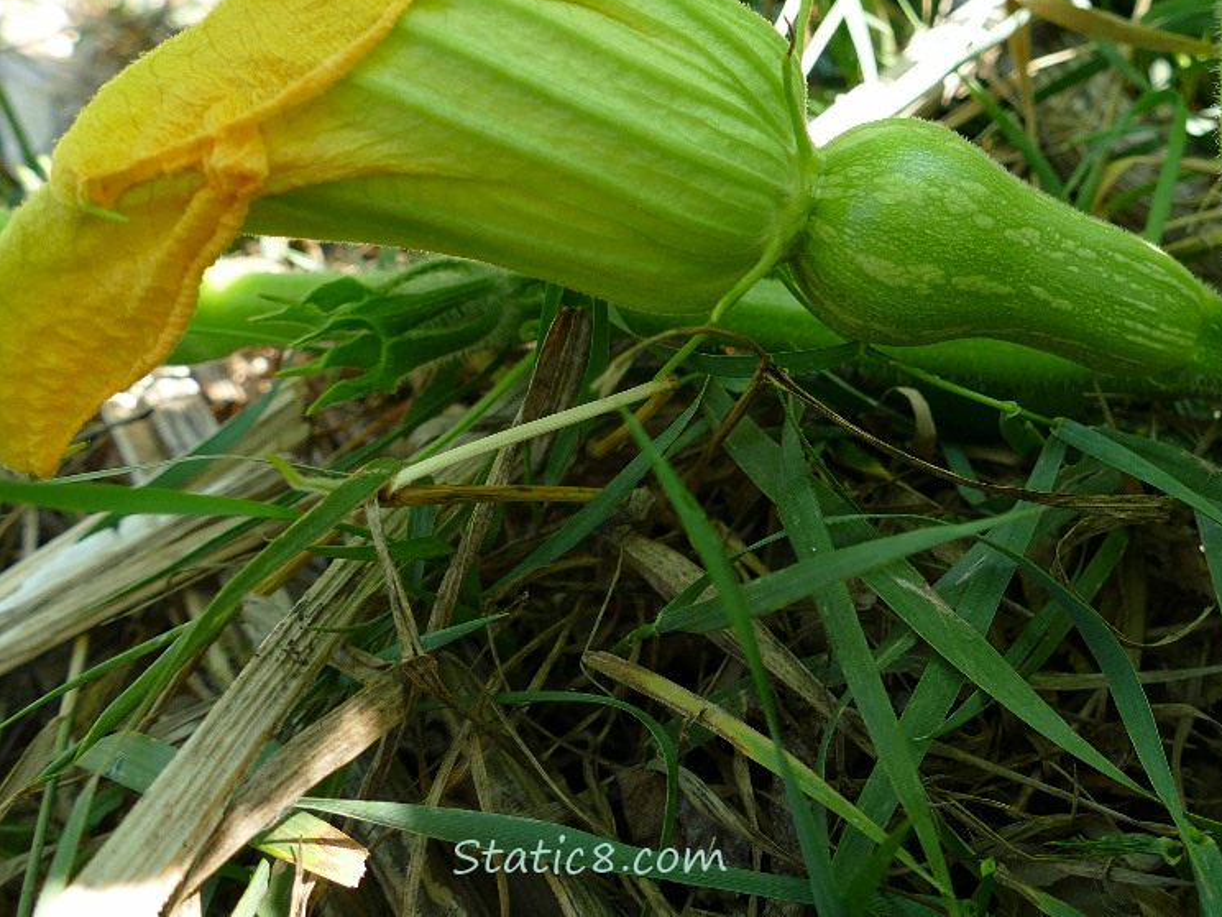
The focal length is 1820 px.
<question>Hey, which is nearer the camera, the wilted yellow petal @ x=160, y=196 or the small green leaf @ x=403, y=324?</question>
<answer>the wilted yellow petal</answer>
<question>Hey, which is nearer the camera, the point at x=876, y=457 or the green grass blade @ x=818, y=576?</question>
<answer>the green grass blade @ x=818, y=576</answer>
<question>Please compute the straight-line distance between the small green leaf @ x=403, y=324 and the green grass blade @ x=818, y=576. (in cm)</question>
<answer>8.0 centimetres</answer>
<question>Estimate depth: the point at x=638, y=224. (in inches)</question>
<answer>8.5 inches</answer>
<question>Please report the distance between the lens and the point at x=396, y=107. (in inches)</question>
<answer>8.1 inches</answer>
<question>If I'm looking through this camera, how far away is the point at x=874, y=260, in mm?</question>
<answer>229 millimetres</answer>
